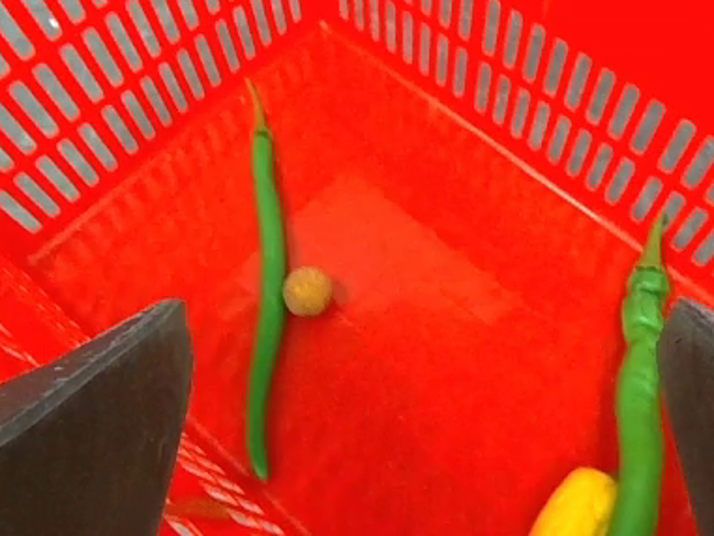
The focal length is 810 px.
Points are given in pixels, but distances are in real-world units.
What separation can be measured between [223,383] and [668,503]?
236mm

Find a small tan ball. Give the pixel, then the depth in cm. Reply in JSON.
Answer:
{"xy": [306, 291], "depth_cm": 44.5}

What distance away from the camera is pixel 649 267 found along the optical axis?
43.4cm

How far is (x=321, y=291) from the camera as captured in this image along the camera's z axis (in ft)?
1.47

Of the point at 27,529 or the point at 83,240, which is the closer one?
the point at 27,529

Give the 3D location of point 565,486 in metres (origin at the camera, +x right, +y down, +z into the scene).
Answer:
(0.098, 0.101, 0.375)

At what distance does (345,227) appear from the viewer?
482 mm

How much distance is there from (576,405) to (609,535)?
8.6 cm

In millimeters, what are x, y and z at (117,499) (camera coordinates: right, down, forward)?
(-33, 32, 118)

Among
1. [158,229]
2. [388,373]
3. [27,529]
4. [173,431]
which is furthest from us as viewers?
[158,229]

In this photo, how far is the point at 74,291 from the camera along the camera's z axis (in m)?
0.47

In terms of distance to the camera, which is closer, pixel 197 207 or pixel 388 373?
pixel 388 373

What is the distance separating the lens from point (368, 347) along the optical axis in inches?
17.68

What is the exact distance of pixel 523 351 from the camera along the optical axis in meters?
0.44

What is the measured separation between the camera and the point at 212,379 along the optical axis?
447 millimetres

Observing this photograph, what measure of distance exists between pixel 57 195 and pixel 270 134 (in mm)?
128

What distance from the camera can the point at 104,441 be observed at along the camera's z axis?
113 millimetres

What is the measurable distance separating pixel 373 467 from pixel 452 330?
8.5 centimetres
